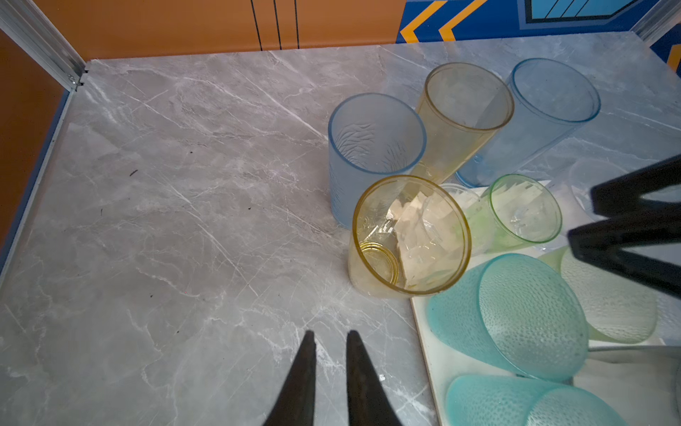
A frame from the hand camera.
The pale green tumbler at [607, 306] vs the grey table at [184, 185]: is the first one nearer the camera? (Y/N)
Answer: Y
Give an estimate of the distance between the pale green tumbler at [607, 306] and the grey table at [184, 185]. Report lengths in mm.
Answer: My estimate is 455 millimetres.
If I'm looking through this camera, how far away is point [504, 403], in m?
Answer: That's 0.166 metres.
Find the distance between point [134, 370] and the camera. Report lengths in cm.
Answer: 24.4 centimetres.
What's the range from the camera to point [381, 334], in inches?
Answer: That's 10.5 inches.
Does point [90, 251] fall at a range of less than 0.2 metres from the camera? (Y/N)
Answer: N
